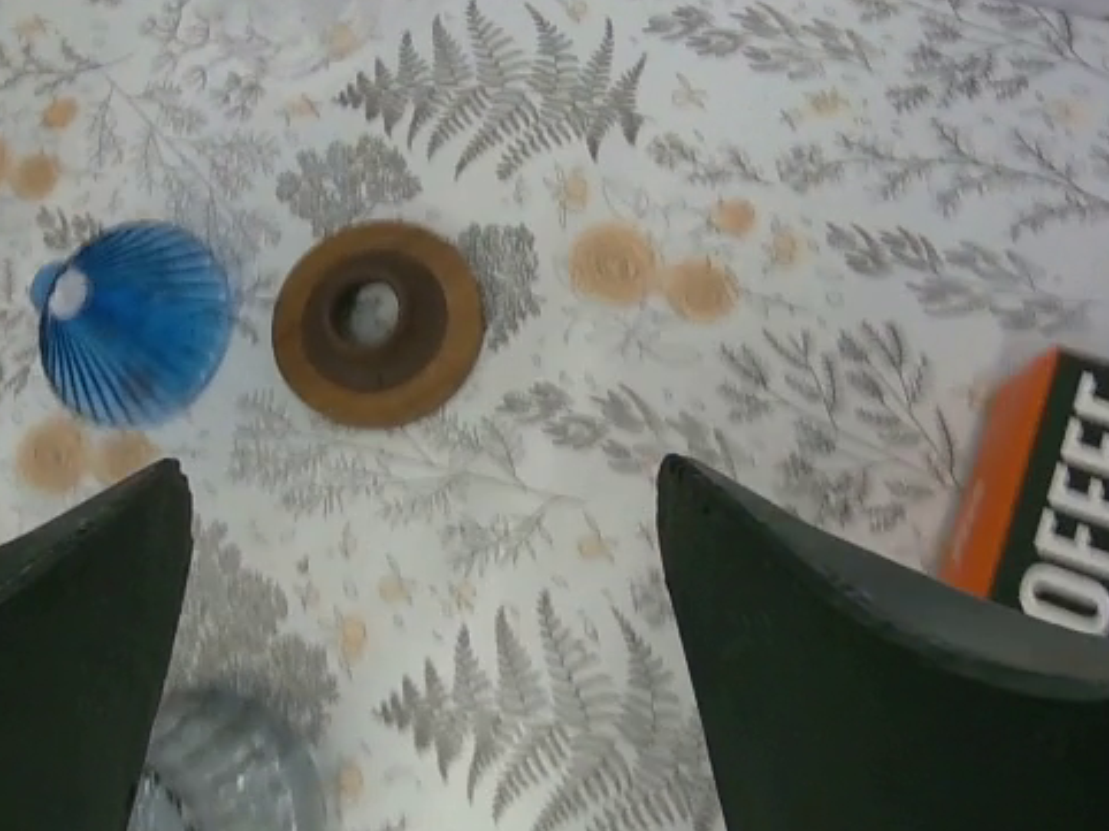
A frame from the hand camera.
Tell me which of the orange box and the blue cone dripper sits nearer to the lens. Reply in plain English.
Closer: the orange box
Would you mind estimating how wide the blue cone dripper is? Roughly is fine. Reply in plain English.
Just about 9 cm.
